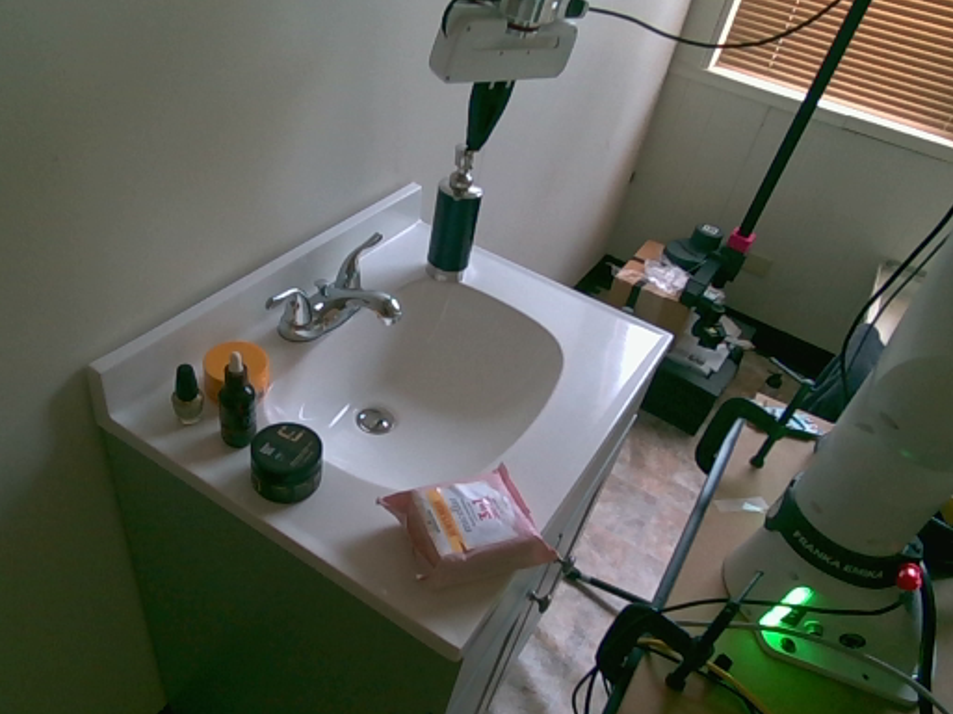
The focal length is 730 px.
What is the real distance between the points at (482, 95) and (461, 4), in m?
0.124
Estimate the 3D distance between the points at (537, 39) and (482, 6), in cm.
9.9
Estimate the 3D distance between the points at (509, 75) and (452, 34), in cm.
11.1
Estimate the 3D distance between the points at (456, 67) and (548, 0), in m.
0.122
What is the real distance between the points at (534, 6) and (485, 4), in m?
0.054
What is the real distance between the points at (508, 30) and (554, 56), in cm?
10.1
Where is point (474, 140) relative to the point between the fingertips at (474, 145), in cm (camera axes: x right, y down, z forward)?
-0.1, -0.1, -1.7
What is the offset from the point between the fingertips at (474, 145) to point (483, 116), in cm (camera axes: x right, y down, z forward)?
0.9, -2.2, -4.4
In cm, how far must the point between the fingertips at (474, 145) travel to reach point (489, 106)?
6.1
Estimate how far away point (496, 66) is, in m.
0.872
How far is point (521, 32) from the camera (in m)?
0.842
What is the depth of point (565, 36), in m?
0.900
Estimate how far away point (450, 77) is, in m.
0.843
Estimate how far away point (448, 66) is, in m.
0.830
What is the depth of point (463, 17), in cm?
80.3
